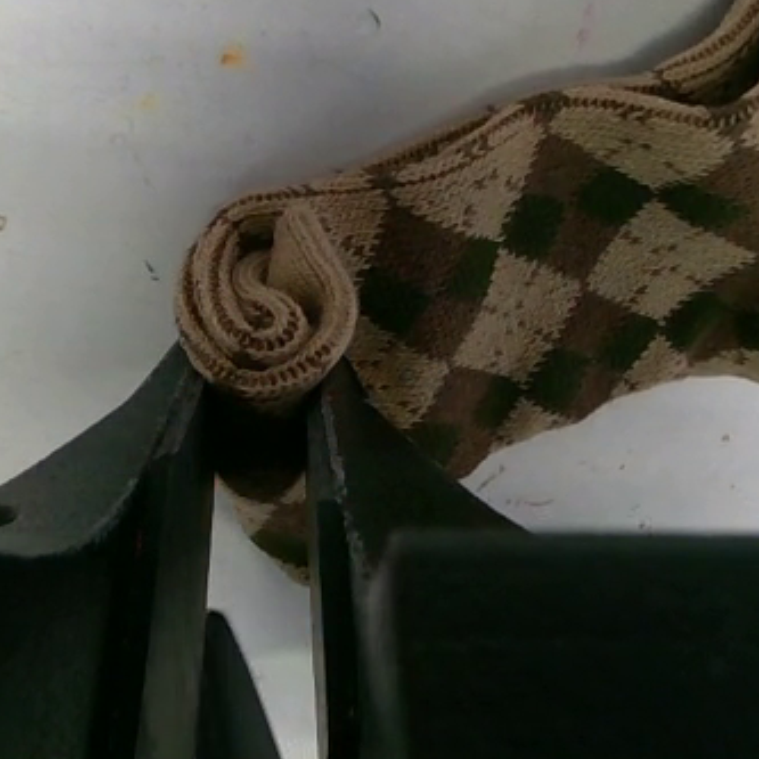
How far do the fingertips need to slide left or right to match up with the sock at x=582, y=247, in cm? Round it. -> Estimate: 6 centimeters to the right.
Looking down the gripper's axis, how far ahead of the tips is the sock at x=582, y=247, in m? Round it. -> Roughly 0.02 meters.
